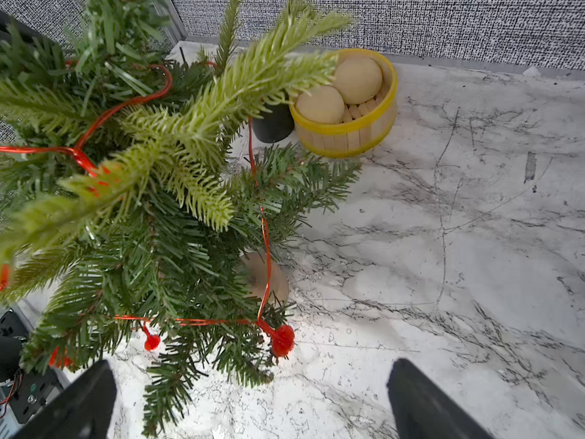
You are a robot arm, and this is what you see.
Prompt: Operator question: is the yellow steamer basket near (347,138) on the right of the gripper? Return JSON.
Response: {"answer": true}

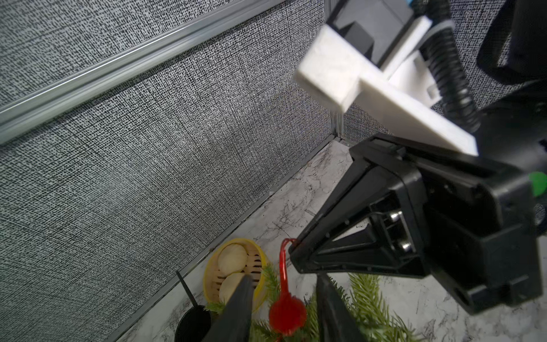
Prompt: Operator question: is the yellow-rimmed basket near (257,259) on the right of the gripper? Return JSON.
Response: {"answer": false}

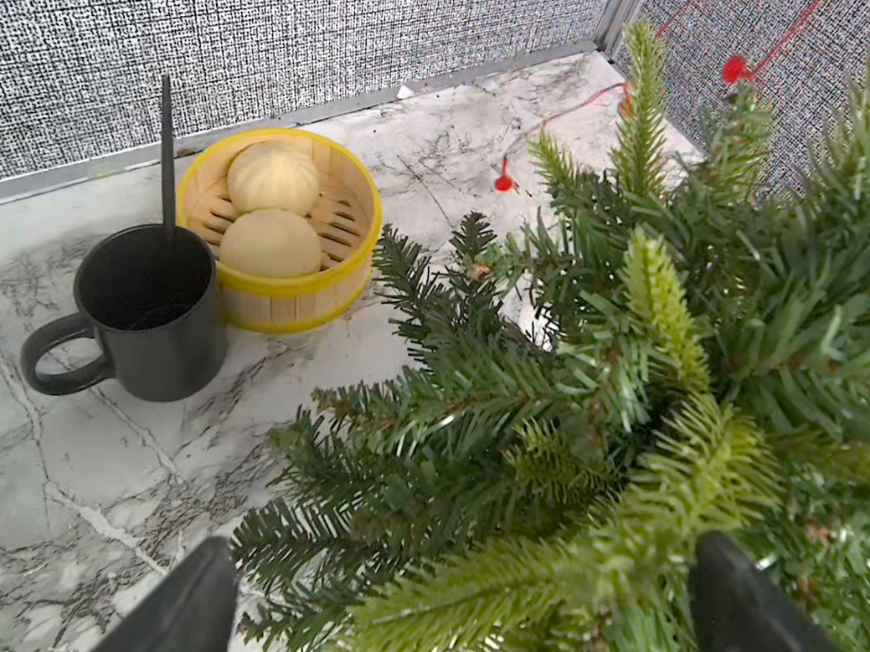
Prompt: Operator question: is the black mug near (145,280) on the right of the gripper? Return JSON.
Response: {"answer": false}

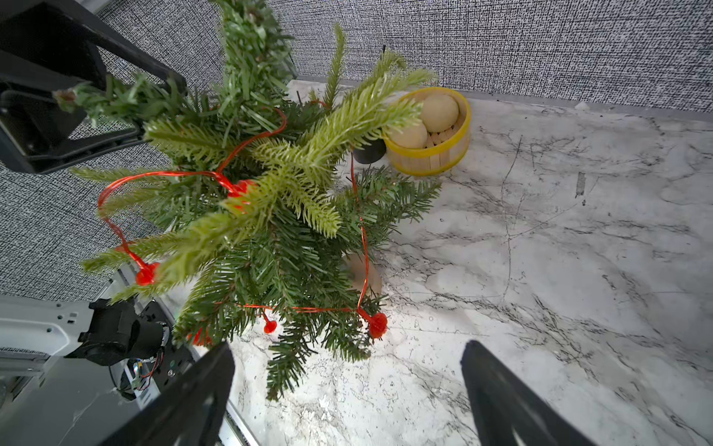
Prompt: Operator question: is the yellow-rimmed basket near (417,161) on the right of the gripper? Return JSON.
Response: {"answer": true}

